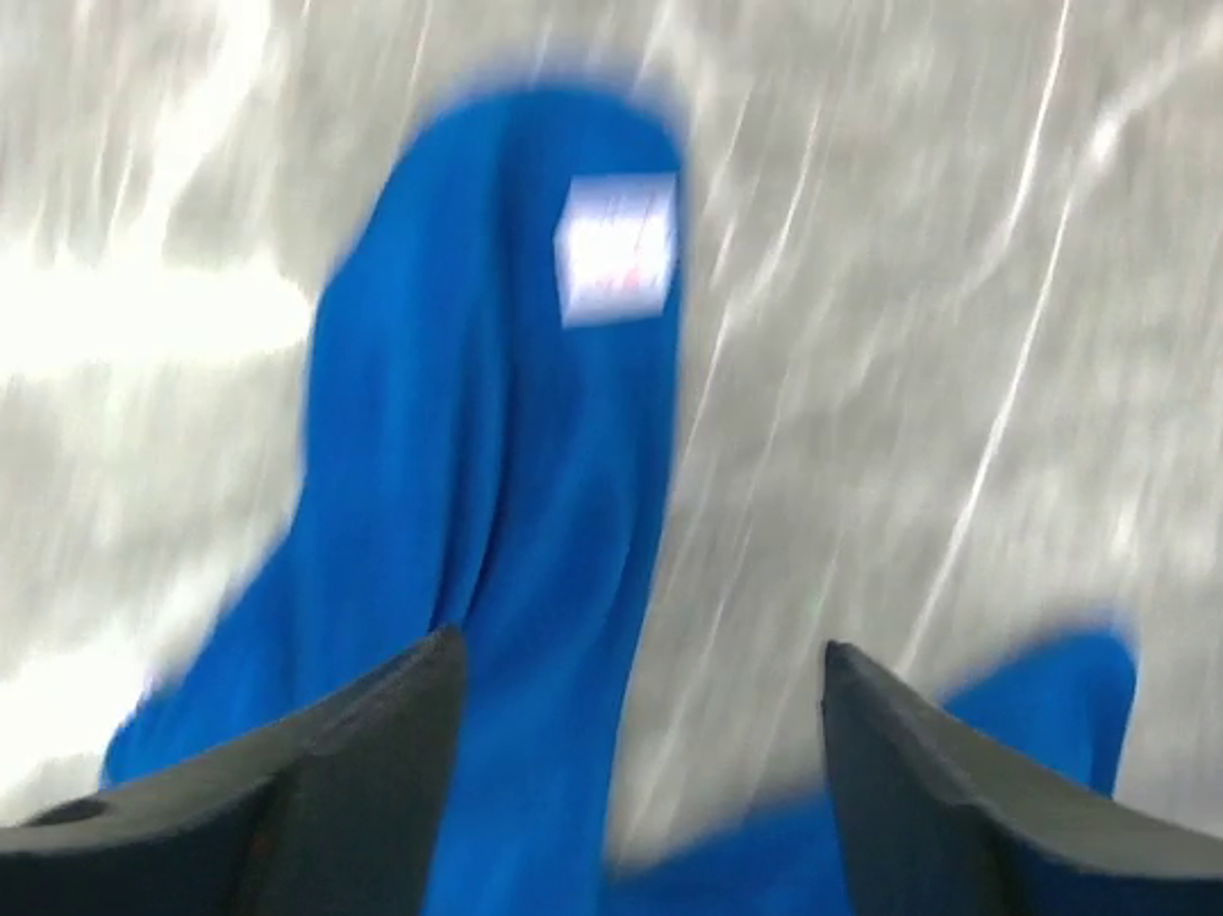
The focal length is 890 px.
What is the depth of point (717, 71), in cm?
25.6
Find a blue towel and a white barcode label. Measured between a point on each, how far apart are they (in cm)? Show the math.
Blue towel: at (489, 442), depth ≈ 23.6 cm
White barcode label: at (617, 244), depth ≈ 25.6 cm
Offset across the image ≈ 6.8 cm
Depth offset = 25.6 - 23.6 = 2.0 cm
Distance = sqrt(offset across the image^2 + depth offset^2) = sqrt(6.8^2 + 2.0^2) = 7.1 cm
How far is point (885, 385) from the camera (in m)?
0.292
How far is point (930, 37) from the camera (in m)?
0.274
